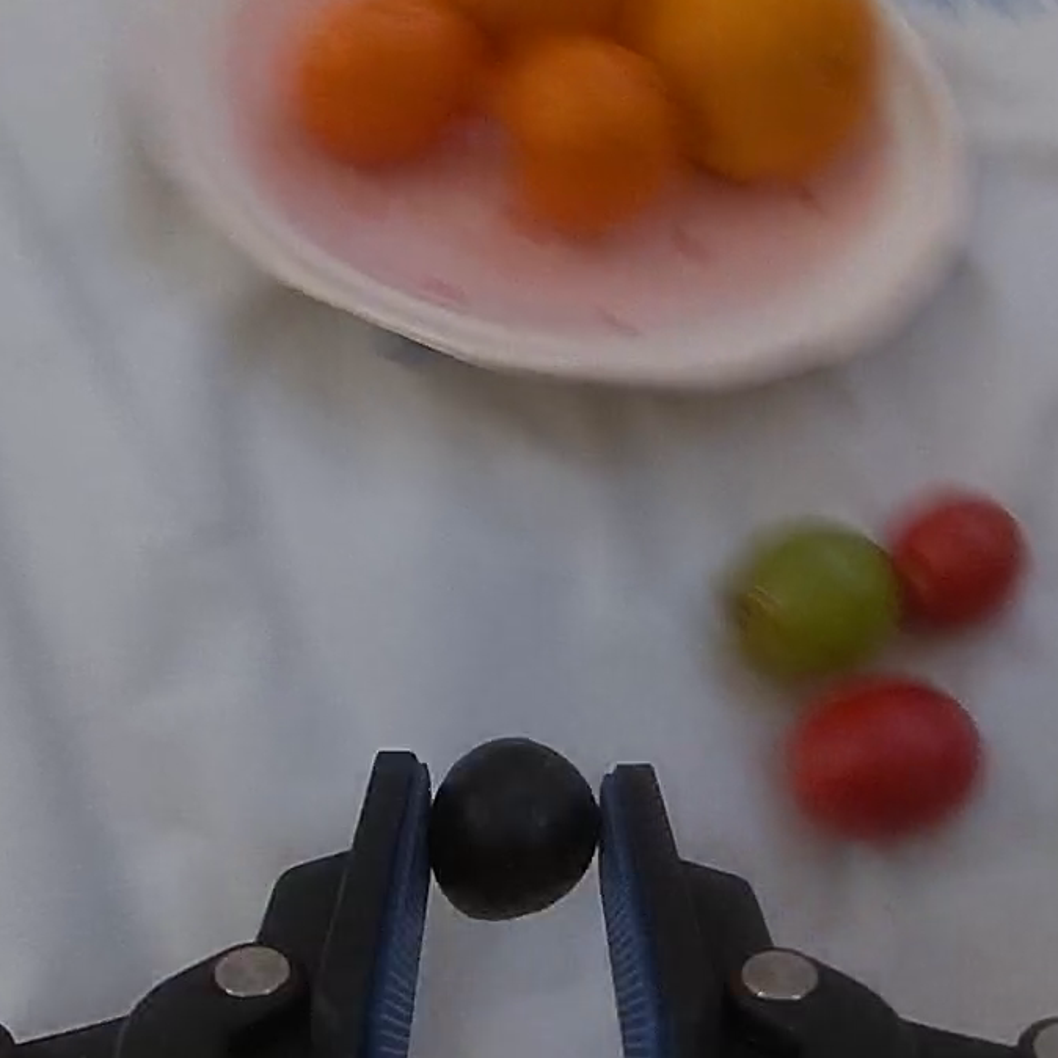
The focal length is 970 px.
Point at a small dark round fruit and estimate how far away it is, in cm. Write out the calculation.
Pixel: (515, 828)
Endpoints: (514, 738), (514, 919)
Span in pixels = 919 − 738 = 181 px
Real span ≈ 2.3 cm
Depth = focal length × real span ÷ span in pixels = 970 × 2.3 ÷ 181 = 12.3 cm
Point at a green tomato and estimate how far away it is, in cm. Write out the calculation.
Pixel: (810, 598)
Endpoints: (788, 524), (834, 676)
Span in pixels = √((834 − 788)² + (676 − 524)²) = 159 px
Real span ≈ 3.2 cm
Depth = focal length × real span ÷ span in pixels = 970 × 3.2 ÷ 159 = 19.5 cm
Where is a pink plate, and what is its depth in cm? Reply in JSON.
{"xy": [817, 306], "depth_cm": 19.6}
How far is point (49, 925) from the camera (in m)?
0.144
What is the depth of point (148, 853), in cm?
15.5
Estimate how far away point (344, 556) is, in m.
0.181
